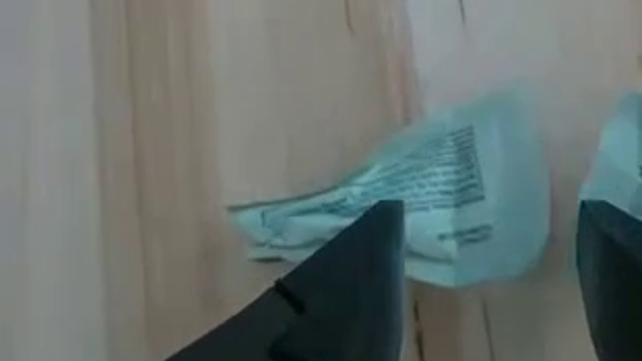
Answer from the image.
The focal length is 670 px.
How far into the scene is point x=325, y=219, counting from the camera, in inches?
Looks like 4.7 inches.

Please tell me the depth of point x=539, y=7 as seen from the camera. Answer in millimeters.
Close to 118 millimeters.

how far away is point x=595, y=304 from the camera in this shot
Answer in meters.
Approximately 0.095 meters.

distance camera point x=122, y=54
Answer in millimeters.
Its depth is about 152 millimeters.

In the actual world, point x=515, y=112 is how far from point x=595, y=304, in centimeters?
Around 3.6 centimeters.

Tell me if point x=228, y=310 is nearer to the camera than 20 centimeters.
Yes

